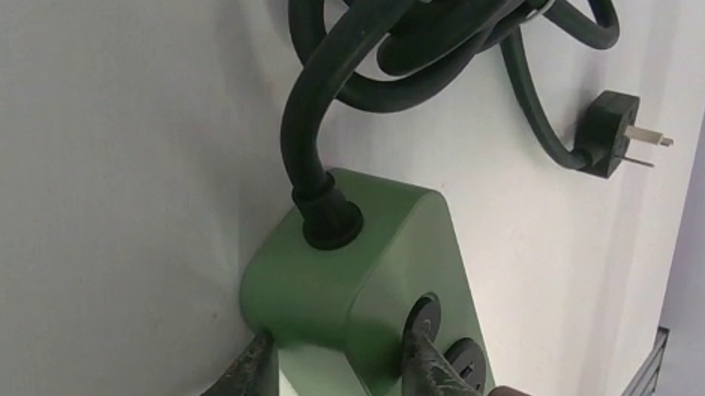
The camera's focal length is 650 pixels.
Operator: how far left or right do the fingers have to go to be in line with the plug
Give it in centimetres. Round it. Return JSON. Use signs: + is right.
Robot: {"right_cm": 12}
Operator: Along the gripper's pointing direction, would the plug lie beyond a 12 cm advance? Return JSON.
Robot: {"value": true}
